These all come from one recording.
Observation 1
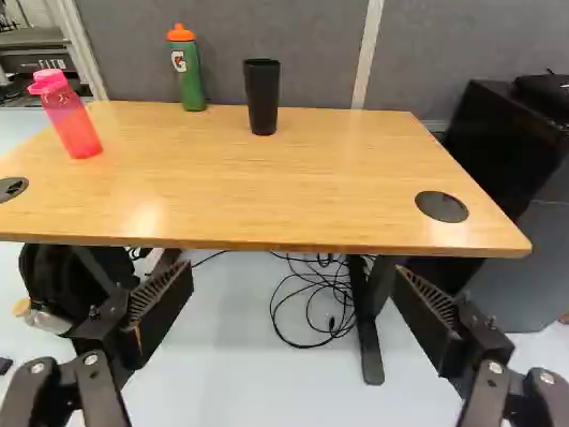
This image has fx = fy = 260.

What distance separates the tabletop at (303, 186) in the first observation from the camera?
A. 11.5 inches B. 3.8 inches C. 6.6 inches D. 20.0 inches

D

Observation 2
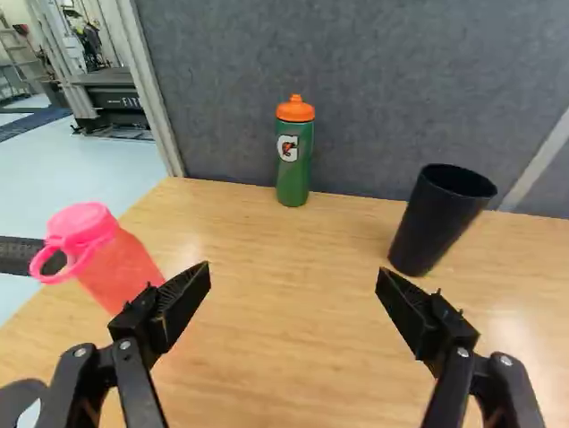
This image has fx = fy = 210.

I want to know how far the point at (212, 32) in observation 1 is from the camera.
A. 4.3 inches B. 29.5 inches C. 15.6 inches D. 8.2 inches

B

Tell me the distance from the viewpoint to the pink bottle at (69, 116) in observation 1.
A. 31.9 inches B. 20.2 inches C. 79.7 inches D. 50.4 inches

B

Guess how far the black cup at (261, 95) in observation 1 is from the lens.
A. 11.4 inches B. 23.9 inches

B

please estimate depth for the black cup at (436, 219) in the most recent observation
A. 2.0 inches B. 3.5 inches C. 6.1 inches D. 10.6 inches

D

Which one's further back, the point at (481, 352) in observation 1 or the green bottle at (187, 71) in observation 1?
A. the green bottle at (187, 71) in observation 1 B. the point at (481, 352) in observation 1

A

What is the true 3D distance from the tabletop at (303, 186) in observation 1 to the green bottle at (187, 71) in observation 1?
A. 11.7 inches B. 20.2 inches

B

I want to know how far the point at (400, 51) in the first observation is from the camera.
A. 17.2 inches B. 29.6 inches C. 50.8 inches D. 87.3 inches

B

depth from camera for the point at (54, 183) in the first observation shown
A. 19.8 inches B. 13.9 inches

A

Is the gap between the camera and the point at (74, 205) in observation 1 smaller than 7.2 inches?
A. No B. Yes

A

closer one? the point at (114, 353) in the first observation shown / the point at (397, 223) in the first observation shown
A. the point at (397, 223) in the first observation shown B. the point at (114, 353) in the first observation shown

B

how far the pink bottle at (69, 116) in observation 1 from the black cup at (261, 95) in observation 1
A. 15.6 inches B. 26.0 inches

A

